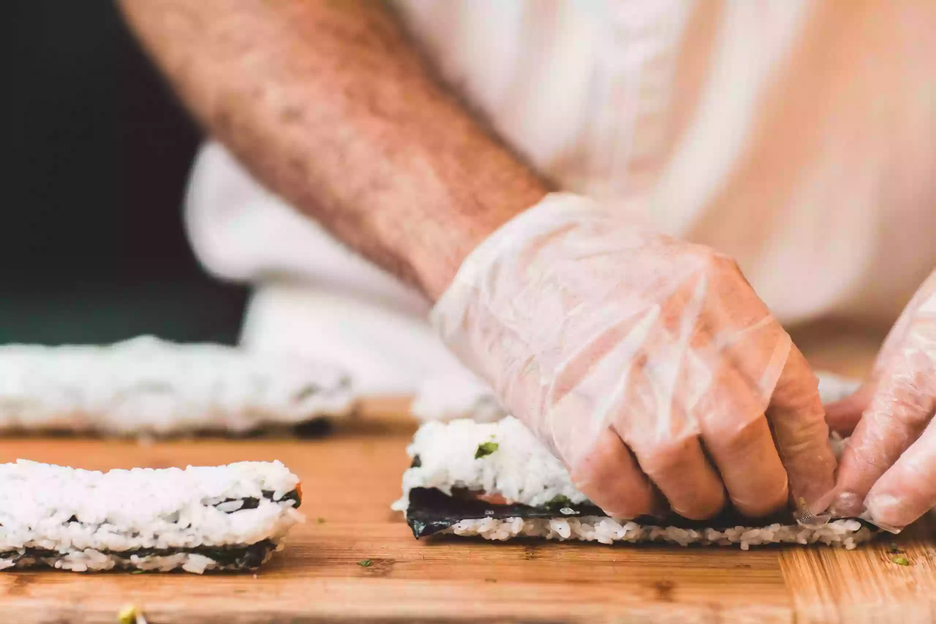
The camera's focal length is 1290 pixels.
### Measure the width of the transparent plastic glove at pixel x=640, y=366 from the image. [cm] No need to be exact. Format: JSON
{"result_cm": 10}

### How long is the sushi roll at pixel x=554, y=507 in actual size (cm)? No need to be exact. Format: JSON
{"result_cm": 18}

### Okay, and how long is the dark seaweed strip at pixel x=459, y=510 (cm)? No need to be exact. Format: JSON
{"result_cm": 18}

